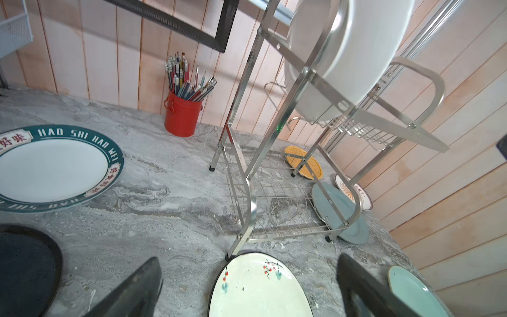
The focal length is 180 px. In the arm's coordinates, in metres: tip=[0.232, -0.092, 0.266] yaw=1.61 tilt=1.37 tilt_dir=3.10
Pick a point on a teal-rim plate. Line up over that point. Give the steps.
Teal-rim plate: pixel (62, 163)
Spot straight below the gripper: below the image
Offset right in the image: about -0.287 m
Offset up in the image: about 0.235 m
Image right, in the arm's axes = (cos(yaw), sin(yaw)) = (cos(1.61), sin(1.61)) = (-0.039, 0.999)
Image up, in the arm's axes = (-sin(yaw), cos(yaw)) = (-0.999, -0.039)
Move = offset right * image right + offset up * image up = -0.287 * (-0.039, 0.999) + 0.235 * (-0.999, -0.039) = (-0.224, -0.296) m
Goal = tip + move = (0.232, -0.092) + (-0.224, -0.296) = (0.008, -0.388) m
Distance to move = sqrt((-0.224)^2 + (-0.296)^2) = 0.371 m
Lined up already (within 0.02 m)? 0.371 >= 0.02, so no
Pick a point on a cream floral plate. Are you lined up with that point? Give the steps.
Cream floral plate: pixel (257, 287)
Spot straight below the gripper: below the image
Offset right in the image: about 0.128 m
Offset up in the image: about 0.082 m
Image right, in the arm's axes = (cos(yaw), sin(yaw)) = (cos(1.61), sin(1.61)) = (-0.039, 0.999)
Image up, in the arm's axes = (-sin(yaw), cos(yaw)) = (-0.999, -0.039)
Move = offset right * image right + offset up * image up = 0.128 * (-0.039, 0.999) + 0.082 * (-0.999, -0.039) = (-0.087, 0.125) m
Goal = tip + move = (0.232, -0.092) + (-0.087, 0.125) = (0.145, 0.033) m
Distance to move = sqrt((-0.087)^2 + 0.125^2) = 0.152 m
Lined up (within 0.02 m)? 0.152 >= 0.02, so no
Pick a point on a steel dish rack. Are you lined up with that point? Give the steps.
Steel dish rack: pixel (277, 214)
Spot straight below the gripper: below the image
Offset right in the image: about 0.201 m
Offset up in the image: about 0.261 m
Image right, in the arm's axes = (cos(yaw), sin(yaw)) = (cos(1.61), sin(1.61)) = (-0.039, 0.999)
Image up, in the arm's axes = (-sin(yaw), cos(yaw)) = (-0.999, -0.039)
Move = offset right * image right + offset up * image up = 0.201 * (-0.039, 0.999) + 0.261 * (-0.999, -0.039) = (-0.269, 0.191) m
Goal = tip + move = (0.232, -0.092) + (-0.269, 0.191) = (-0.037, 0.099) m
Distance to move = sqrt((-0.269)^2 + 0.191^2) = 0.330 m
Lined up (within 0.02 m)? 0.330 >= 0.02, so no
